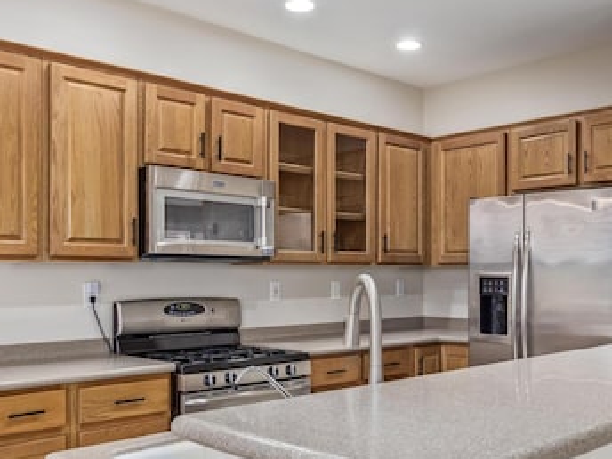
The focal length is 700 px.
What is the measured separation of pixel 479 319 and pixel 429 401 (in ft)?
10.6

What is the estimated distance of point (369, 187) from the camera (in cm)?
462

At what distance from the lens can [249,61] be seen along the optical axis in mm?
4317

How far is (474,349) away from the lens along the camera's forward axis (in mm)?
4229

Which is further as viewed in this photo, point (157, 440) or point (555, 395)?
point (157, 440)

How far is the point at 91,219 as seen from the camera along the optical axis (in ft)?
10.8

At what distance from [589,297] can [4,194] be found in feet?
9.46

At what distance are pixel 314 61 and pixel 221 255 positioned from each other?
5.36 feet

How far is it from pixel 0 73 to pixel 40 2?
57 cm

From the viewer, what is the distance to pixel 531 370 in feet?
4.64

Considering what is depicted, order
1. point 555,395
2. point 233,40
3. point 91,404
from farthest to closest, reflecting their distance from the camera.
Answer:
point 233,40
point 91,404
point 555,395

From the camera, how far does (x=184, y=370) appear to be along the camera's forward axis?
318cm

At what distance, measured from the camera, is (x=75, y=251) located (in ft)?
10.7

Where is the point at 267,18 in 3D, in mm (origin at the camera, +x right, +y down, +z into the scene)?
(-209, -1176, 4014)

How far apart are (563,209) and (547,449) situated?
3179mm

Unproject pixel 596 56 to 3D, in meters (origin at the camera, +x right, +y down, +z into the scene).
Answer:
(1.84, -1.09, 4.40)

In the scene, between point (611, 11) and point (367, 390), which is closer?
point (367, 390)

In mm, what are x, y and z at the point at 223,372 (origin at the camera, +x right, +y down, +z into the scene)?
(-393, 686, 3317)

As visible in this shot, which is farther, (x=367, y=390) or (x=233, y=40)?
(x=233, y=40)

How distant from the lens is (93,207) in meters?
3.31

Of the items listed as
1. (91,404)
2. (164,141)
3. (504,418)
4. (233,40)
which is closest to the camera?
(504,418)

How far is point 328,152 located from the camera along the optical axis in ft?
14.4

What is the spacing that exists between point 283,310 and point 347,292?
0.64m
